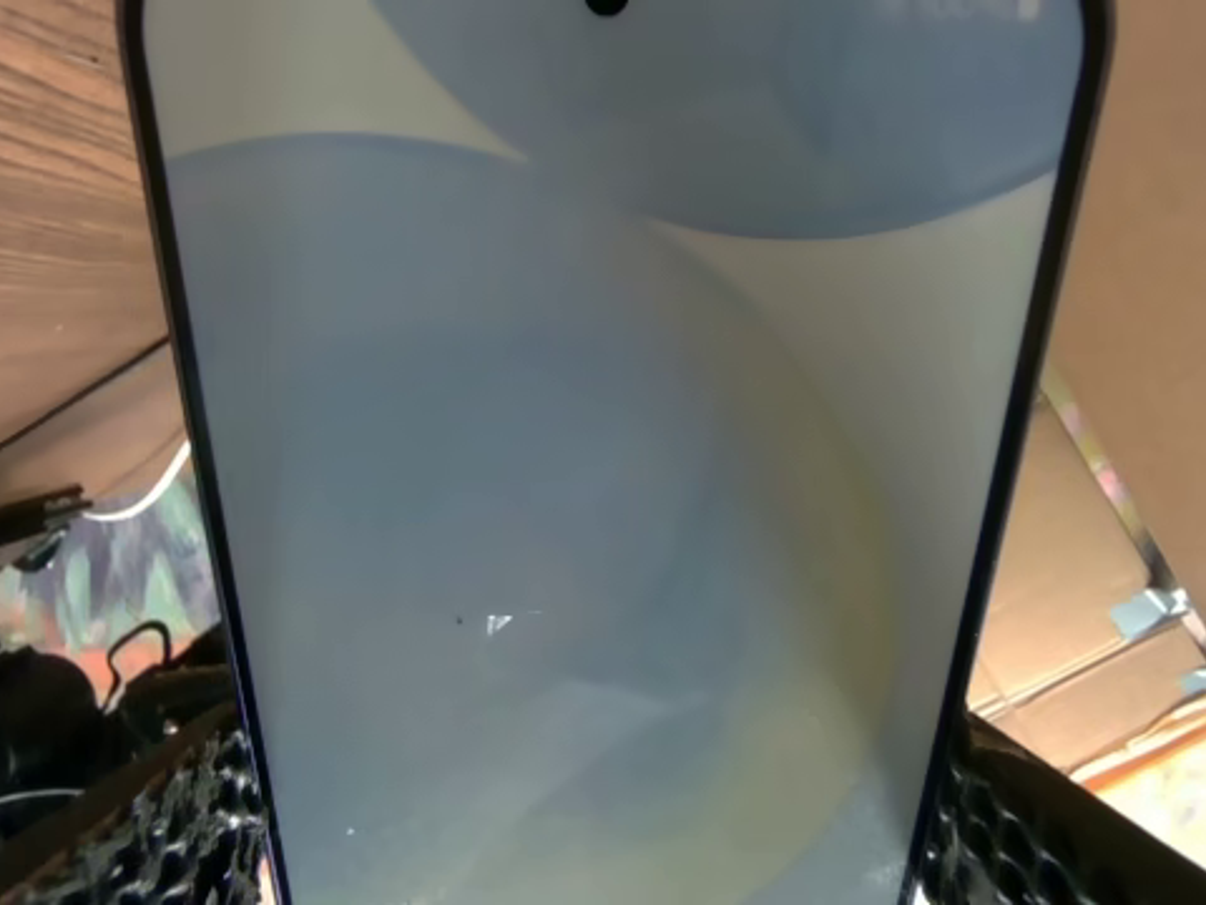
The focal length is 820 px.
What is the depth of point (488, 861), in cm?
8.8
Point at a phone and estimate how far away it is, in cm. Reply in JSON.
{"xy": [609, 506], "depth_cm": 7.3}
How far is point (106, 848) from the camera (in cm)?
6.3
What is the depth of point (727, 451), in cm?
7.2
